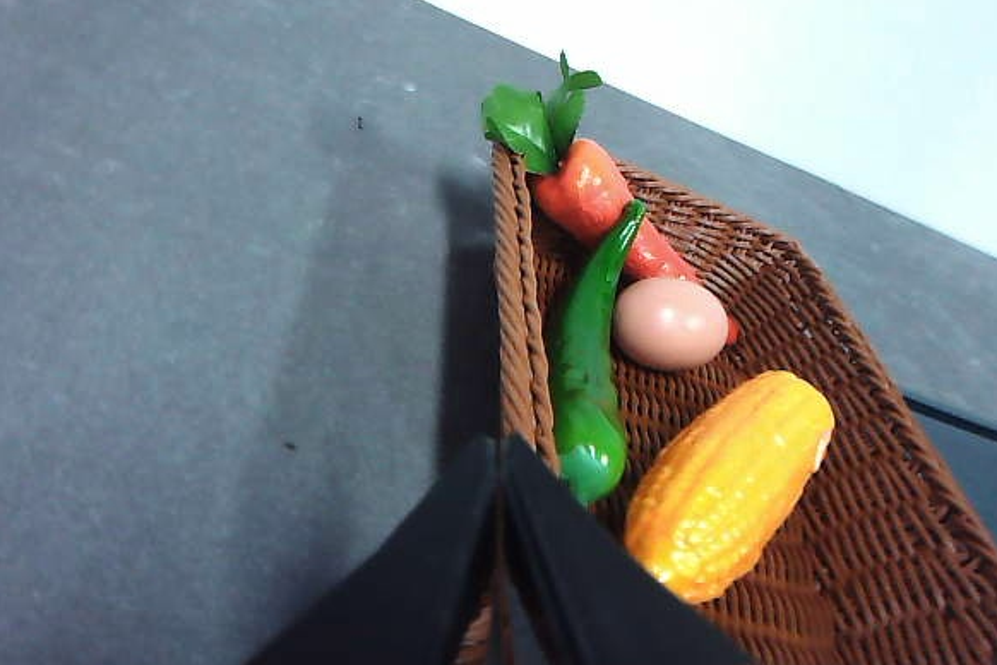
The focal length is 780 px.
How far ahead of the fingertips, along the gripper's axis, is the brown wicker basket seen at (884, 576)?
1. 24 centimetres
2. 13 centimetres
2.
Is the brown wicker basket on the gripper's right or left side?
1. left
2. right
2.
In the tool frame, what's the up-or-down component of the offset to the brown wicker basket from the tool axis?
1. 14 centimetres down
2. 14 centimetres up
1.
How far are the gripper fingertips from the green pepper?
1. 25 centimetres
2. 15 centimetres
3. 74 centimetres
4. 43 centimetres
2.
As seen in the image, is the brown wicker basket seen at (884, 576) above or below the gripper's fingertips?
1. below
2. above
1.
